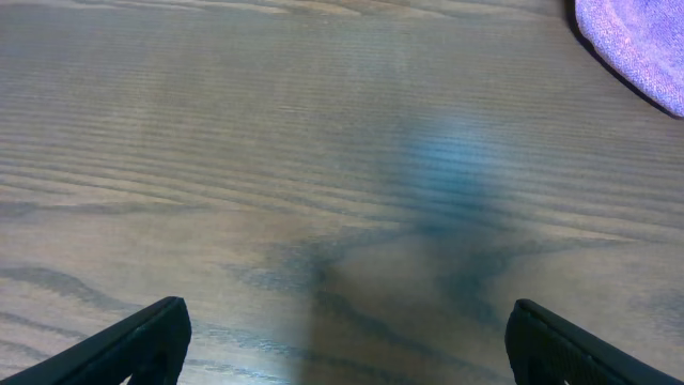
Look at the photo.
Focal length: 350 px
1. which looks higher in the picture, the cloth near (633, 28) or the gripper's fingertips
the cloth near (633, 28)
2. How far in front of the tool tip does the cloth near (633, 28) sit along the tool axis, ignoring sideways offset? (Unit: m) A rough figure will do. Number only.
0.21
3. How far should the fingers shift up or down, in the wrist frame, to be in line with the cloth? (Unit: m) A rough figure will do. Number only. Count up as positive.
0.07
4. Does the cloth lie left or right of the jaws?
right
